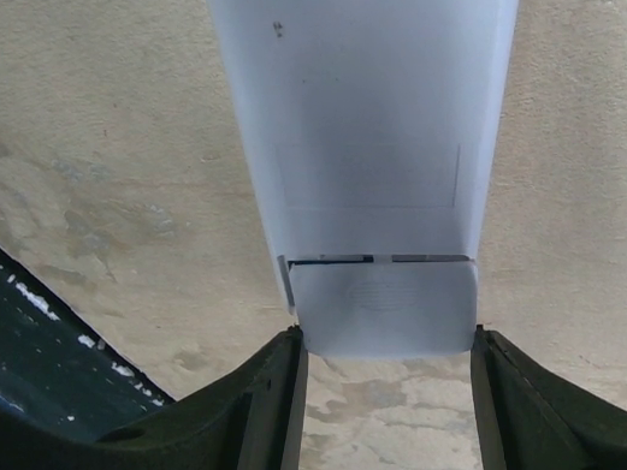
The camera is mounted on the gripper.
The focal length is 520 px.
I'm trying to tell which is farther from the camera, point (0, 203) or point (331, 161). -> Point (0, 203).
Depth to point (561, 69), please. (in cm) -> Approximately 10.7 cm.
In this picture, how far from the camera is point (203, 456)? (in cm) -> Approximately 6.5 cm.
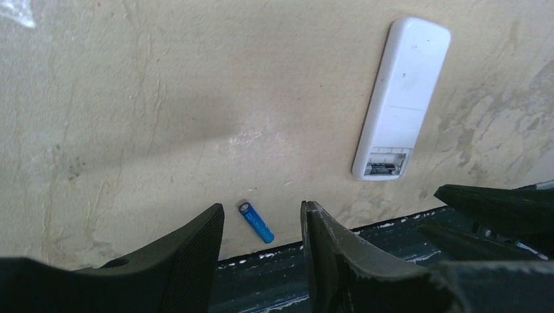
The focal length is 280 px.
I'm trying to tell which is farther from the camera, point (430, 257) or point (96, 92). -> Point (430, 257).
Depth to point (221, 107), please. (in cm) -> Approximately 18.6 cm.
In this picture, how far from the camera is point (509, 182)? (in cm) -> Approximately 38.1 cm.
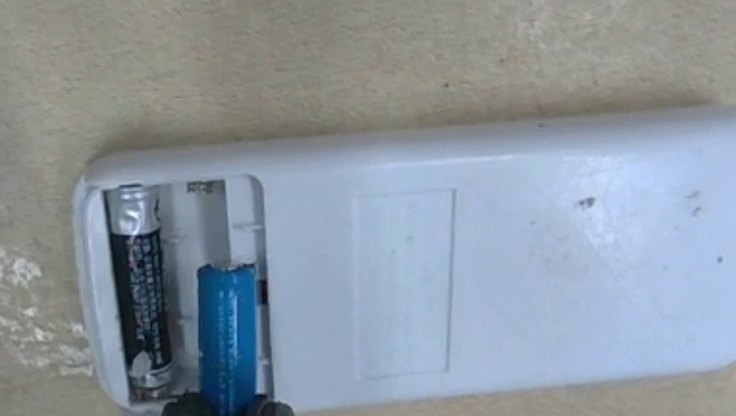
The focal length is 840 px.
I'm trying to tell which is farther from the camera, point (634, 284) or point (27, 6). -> Point (634, 284).
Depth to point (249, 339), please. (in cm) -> Approximately 14.1 cm.
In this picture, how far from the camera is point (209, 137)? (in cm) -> Approximately 15.8 cm.
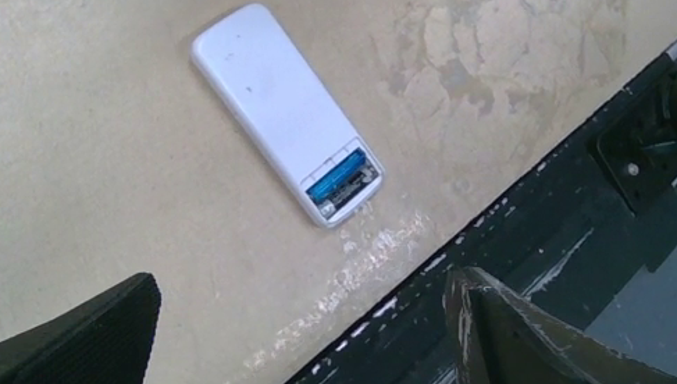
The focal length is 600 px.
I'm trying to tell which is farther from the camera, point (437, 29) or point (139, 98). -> Point (437, 29).
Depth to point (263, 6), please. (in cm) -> Approximately 36.3 cm.
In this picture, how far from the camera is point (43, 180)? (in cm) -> Approximately 30.6 cm.
